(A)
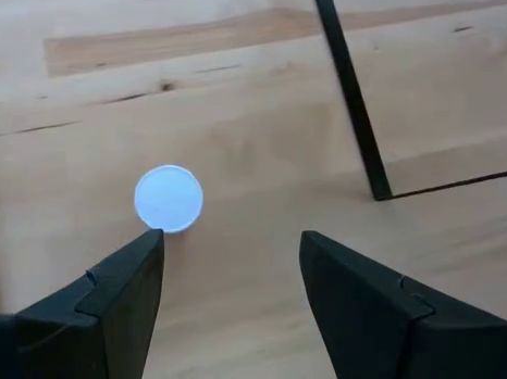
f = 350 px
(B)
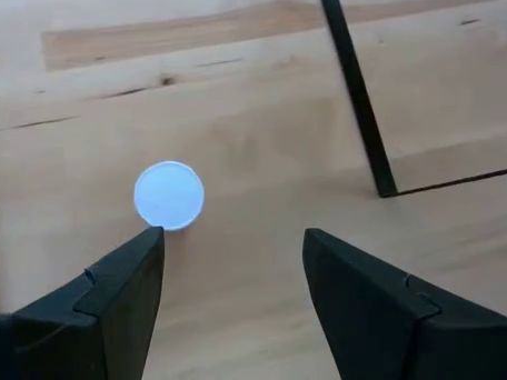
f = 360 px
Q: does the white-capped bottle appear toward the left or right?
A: Left.
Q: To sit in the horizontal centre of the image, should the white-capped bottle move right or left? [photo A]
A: Right.
